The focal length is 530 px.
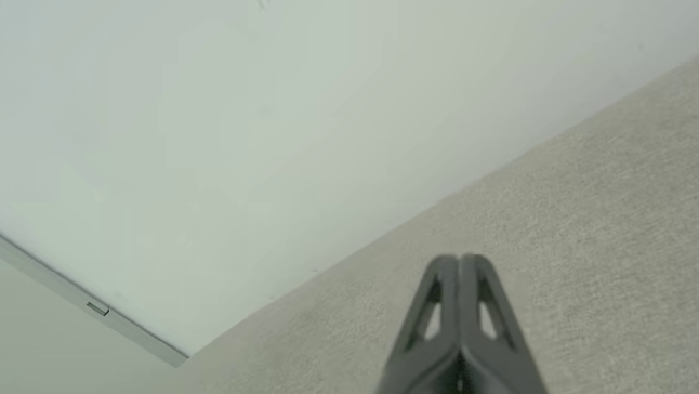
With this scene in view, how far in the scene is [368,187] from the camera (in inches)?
29.51

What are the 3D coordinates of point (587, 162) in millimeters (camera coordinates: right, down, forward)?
(175, -27, 374)

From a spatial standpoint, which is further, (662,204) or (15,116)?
(15,116)

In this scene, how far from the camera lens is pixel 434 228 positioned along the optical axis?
1.612 feet

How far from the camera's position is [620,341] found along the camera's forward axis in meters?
0.23

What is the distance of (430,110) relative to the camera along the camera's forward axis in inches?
25.94

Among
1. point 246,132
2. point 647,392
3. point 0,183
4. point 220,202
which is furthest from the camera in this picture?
point 0,183

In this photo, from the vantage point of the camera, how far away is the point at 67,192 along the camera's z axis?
3.029 ft

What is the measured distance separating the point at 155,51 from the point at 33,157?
0.31m

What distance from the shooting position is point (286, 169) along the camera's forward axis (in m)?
0.77

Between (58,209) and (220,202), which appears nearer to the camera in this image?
(220,202)

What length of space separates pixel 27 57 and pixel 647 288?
823 millimetres

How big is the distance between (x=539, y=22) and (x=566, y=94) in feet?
0.29

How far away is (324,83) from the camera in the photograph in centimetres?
68.4

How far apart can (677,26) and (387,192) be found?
0.41m

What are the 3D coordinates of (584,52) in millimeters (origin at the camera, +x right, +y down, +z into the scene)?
(258, -161, 564)

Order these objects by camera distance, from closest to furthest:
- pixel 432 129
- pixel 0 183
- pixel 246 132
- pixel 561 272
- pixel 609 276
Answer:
pixel 609 276, pixel 561 272, pixel 432 129, pixel 246 132, pixel 0 183

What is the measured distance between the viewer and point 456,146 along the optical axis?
26.53 inches

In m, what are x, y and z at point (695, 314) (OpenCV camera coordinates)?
(0.154, 0.052, 0.212)

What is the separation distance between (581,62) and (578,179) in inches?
10.41

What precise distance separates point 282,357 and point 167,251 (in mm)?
488

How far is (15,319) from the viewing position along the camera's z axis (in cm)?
100.0

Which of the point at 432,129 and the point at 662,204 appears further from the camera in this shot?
the point at 432,129
